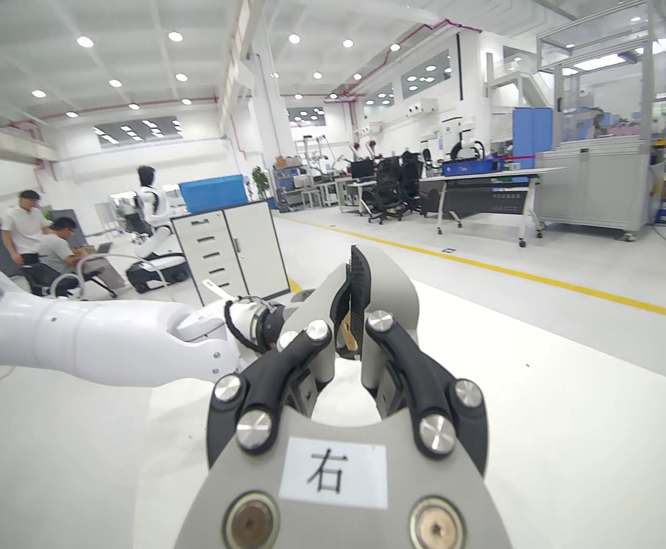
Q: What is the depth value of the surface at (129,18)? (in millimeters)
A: Somewhere near 3120 mm.
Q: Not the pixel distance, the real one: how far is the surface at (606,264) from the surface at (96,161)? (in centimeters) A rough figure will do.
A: About 857 cm apart.
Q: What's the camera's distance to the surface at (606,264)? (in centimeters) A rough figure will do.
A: Around 173 cm.
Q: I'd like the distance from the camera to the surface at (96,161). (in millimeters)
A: Looks like 5181 mm.
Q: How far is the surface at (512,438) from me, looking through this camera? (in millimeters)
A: Maybe 252 mm.
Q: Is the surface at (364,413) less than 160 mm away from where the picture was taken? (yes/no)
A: no
